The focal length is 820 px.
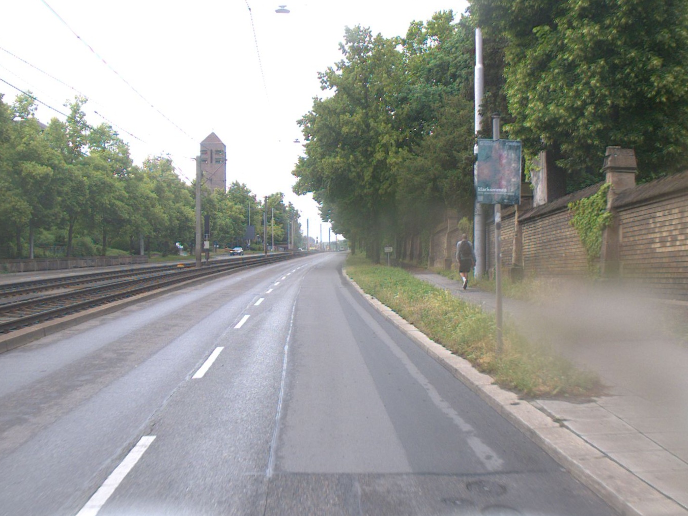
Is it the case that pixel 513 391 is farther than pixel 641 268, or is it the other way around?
pixel 641 268

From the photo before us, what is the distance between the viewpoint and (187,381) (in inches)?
386

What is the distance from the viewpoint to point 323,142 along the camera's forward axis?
56271mm

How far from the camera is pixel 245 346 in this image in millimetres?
13236

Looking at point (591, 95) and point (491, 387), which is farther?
point (591, 95)

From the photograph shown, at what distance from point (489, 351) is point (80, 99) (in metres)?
63.2

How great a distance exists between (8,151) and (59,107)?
12050 mm

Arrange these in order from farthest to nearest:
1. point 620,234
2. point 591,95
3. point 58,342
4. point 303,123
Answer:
1. point 303,123
2. point 591,95
3. point 620,234
4. point 58,342

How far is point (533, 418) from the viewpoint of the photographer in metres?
7.27

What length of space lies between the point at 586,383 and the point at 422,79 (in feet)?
171

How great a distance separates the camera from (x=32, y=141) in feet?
184

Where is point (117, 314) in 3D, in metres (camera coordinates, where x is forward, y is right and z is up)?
(18.96, -5.24, -1.24)

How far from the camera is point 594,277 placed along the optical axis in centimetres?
1707

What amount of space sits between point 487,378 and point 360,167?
47.1 meters

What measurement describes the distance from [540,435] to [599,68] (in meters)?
14.1

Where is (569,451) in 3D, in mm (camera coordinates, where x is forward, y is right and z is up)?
(6167, 1674, -1373)

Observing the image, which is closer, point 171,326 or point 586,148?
point 171,326

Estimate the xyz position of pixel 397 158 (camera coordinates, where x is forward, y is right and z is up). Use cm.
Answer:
(5404, 350, 627)

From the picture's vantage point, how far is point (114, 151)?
7746 cm

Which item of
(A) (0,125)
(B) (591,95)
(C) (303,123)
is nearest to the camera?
(B) (591,95)

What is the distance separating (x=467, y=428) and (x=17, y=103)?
56.4 metres

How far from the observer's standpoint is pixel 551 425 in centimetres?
694

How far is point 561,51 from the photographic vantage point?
791 inches
